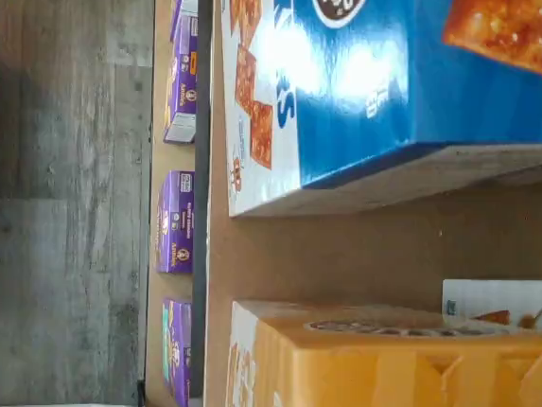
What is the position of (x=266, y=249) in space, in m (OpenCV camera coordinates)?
(-0.003, 0.027, 0.329)

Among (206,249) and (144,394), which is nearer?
(206,249)

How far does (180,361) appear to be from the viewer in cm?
75.8

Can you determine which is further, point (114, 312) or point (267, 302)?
point (114, 312)

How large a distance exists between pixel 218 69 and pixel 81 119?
2.465 ft

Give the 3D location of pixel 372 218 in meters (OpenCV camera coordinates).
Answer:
(0.062, 0.009, 0.348)

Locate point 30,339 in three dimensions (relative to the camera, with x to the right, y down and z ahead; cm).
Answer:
(-40.1, 22.6, 95.2)

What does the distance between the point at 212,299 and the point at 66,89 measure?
2.665 ft

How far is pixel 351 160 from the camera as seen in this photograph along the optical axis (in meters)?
0.15

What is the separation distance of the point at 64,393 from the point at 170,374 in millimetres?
243

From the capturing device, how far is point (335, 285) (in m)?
0.34

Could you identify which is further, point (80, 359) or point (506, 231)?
point (80, 359)

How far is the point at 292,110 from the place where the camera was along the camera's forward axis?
0.20 meters

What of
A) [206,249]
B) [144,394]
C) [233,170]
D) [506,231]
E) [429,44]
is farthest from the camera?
[144,394]

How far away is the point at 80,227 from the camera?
3.263ft

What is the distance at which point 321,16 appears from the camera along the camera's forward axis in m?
0.18

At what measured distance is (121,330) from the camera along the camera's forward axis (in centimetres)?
99.2

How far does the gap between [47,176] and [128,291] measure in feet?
0.80

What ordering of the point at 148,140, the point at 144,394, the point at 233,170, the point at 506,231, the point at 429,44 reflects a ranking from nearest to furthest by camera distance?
the point at 429,44
the point at 233,170
the point at 506,231
the point at 144,394
the point at 148,140

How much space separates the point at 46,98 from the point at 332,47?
94.1 centimetres

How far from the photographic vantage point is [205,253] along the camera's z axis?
0.35 metres

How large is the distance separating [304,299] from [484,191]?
0.14 metres

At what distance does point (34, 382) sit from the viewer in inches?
37.21
